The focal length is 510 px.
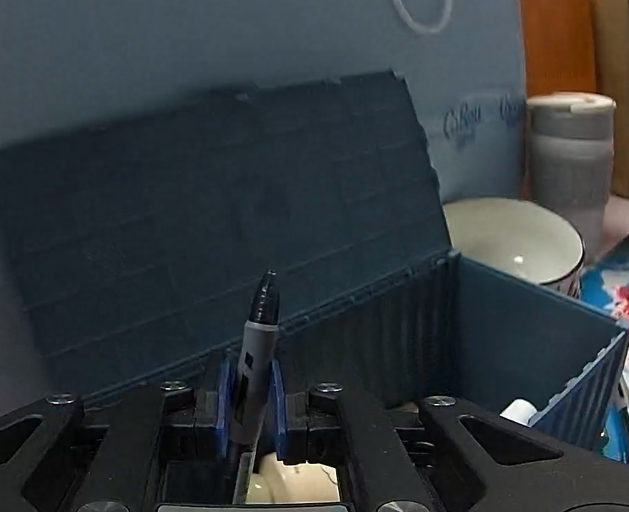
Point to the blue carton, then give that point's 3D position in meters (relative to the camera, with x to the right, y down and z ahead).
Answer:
(117, 40), at (-0.076, -0.085, 0.178)

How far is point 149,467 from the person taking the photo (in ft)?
0.231

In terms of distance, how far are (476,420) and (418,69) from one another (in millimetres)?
263

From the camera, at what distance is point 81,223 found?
17.4 centimetres

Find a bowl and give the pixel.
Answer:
(515,246)

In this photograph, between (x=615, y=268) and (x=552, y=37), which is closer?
(x=615, y=268)

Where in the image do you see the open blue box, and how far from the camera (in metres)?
(495, 336), 0.259 metres

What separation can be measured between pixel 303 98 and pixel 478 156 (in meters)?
0.198

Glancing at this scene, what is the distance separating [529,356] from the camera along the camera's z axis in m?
0.242

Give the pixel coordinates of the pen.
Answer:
[258,349]

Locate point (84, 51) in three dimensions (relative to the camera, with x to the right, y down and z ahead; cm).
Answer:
(-8.6, -7.8, 17.1)

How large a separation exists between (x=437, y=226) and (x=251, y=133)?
111mm

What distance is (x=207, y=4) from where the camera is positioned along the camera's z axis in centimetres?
20.0

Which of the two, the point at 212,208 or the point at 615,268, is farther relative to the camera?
the point at 615,268

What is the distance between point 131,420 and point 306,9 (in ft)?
0.713

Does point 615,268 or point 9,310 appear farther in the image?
point 615,268

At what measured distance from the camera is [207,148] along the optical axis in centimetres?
20.0

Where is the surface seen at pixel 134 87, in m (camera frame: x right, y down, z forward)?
(-0.071, -0.068, 0.189)

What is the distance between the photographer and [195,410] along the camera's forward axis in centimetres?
9.8

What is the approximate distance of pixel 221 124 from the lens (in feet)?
0.669

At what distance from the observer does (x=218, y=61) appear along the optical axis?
8.32 inches
